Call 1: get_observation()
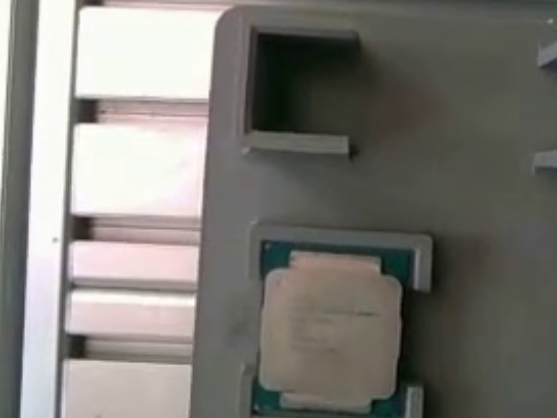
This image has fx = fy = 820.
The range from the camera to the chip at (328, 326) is 255 mm.
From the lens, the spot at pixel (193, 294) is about 282 mm away.
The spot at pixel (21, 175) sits 286 mm from the camera.
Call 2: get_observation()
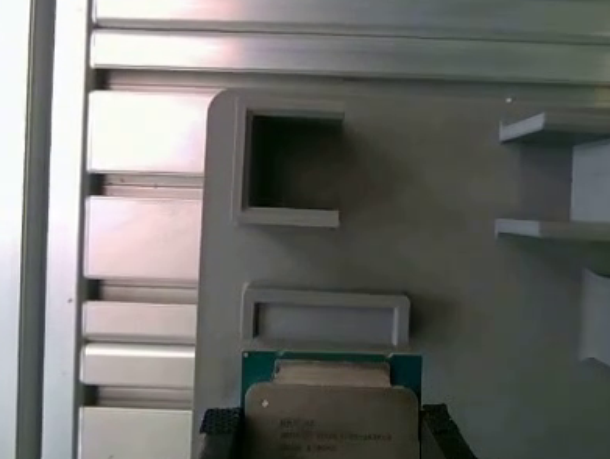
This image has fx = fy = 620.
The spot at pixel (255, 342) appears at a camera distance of 223 mm.
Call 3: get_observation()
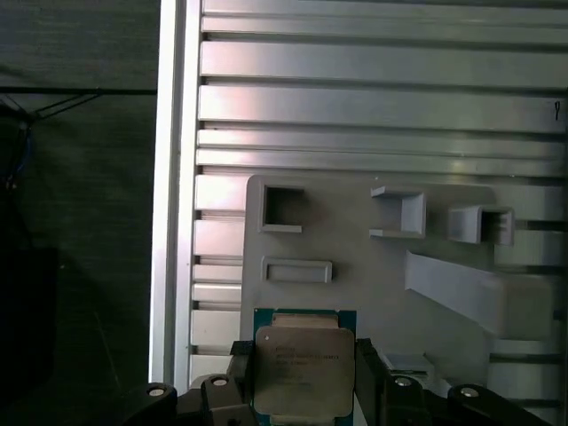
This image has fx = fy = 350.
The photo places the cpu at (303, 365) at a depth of 149 mm.
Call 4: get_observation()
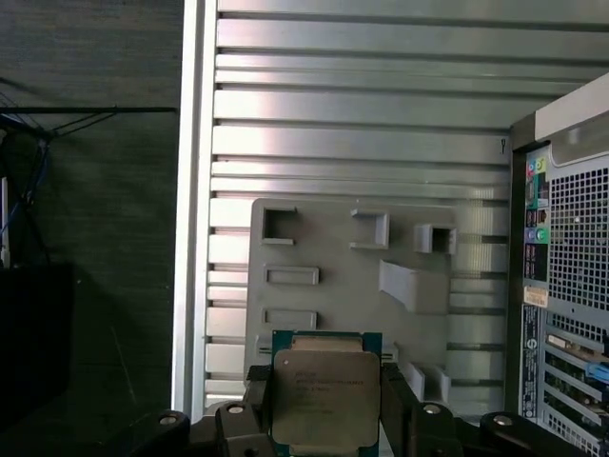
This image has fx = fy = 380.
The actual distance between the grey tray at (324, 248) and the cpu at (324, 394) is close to 262 mm.
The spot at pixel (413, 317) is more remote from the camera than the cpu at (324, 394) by 257 mm.
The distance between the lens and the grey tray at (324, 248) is 407 mm.
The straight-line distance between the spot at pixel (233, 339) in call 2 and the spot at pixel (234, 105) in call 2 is 86 mm.
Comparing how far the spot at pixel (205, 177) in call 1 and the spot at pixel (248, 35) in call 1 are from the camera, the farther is the spot at pixel (205, 177) in call 1.
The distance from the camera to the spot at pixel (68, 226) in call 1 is 285 mm.
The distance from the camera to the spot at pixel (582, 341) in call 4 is 317 mm.
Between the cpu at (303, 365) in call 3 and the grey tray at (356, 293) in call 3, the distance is 164 mm.
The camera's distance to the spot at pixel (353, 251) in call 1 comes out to 258 mm.
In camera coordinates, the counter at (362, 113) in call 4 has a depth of 415 mm.
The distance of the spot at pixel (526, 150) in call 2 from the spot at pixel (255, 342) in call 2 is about 121 mm.
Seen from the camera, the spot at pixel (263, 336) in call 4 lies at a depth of 403 mm.
